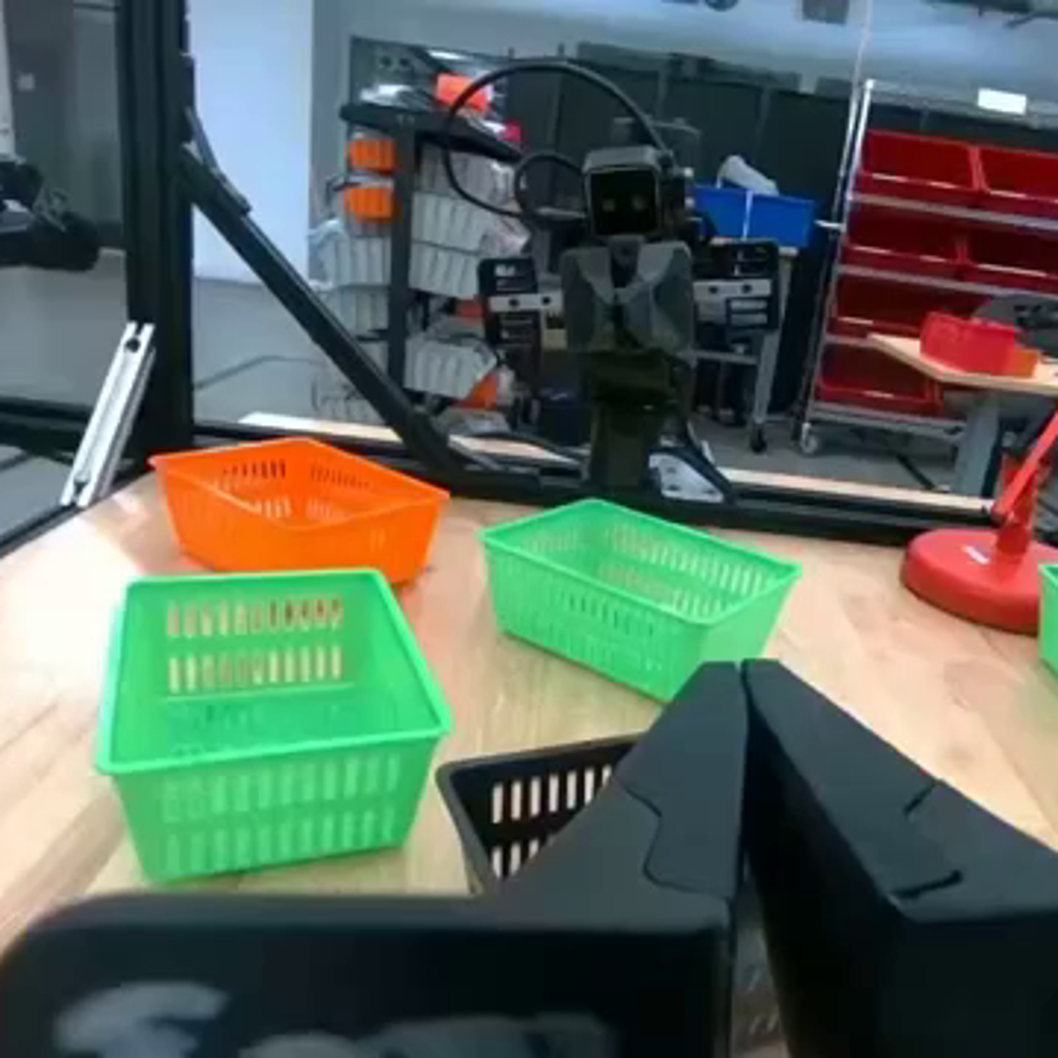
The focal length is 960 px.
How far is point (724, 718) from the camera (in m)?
0.087
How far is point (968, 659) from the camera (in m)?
0.569
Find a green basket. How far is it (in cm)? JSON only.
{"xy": [274, 709], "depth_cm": 42.3}
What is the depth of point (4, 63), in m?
3.970
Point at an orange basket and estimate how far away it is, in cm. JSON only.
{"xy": [248, 515], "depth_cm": 51.1}
